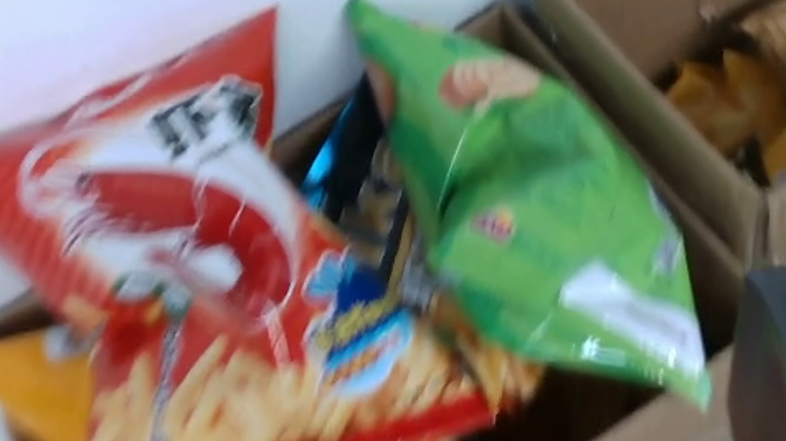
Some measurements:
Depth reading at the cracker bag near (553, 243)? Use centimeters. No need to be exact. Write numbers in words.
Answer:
forty centimetres
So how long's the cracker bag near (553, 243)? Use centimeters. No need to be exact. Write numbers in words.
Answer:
twenty-one centimetres
